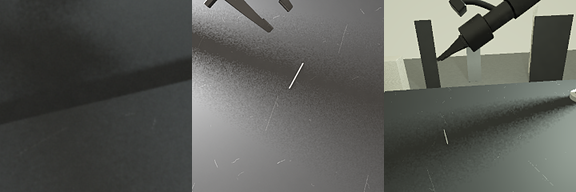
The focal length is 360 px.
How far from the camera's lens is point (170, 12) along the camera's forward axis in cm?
62.8

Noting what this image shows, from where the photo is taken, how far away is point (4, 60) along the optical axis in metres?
0.708

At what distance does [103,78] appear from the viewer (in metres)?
0.735

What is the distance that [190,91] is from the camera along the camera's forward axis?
464 mm

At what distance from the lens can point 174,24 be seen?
64.5 centimetres

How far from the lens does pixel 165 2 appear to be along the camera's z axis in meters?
0.615
